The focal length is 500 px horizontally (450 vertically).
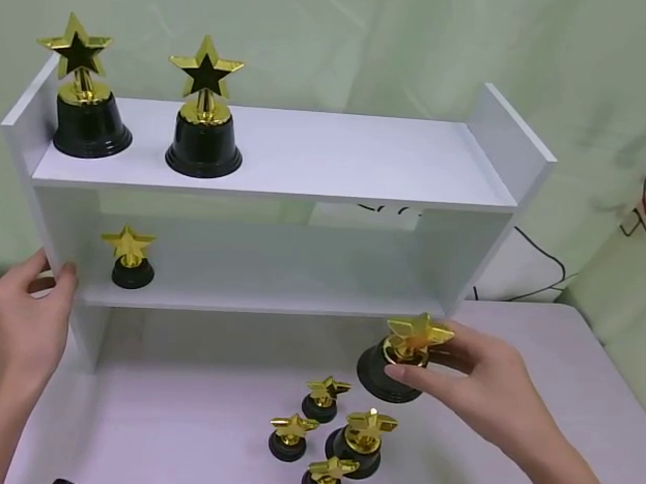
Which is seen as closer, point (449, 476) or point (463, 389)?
point (463, 389)

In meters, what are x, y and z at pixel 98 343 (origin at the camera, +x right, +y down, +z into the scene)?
(-0.302, 0.151, 0.635)

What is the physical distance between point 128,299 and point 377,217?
0.34 meters

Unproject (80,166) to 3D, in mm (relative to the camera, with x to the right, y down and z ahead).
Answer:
(-200, -69, 388)

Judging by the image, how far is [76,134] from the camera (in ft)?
1.30

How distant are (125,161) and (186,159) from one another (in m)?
0.05

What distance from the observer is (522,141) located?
0.44 meters

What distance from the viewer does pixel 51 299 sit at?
40.8 cm

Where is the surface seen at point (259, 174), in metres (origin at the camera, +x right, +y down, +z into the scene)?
(-0.054, -0.063, 0.415)

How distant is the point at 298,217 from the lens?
663 mm

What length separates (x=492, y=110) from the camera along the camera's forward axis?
1.626 feet

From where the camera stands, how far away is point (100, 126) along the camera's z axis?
399 millimetres

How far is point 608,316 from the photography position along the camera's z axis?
0.82 metres

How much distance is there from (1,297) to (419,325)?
345mm

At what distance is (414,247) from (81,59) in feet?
1.40

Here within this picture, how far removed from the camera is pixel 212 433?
0.58 metres

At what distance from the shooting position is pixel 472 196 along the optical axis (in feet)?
1.44

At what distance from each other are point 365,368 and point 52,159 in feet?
1.13

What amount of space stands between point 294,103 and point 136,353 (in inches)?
16.14
